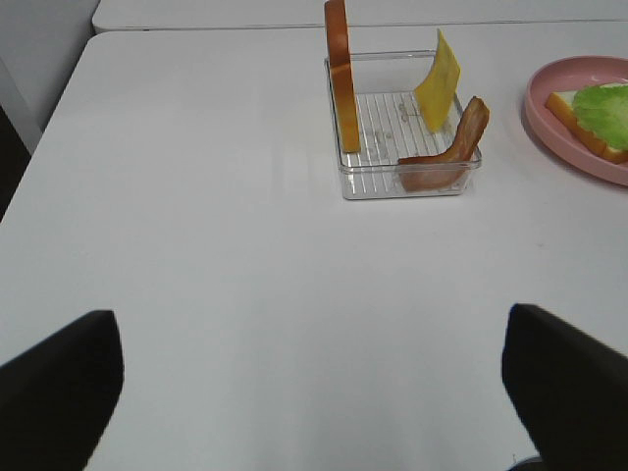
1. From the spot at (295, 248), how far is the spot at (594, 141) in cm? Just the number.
33.2
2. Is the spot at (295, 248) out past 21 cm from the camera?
Yep.
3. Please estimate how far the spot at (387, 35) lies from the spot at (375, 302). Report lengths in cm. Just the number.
42.8
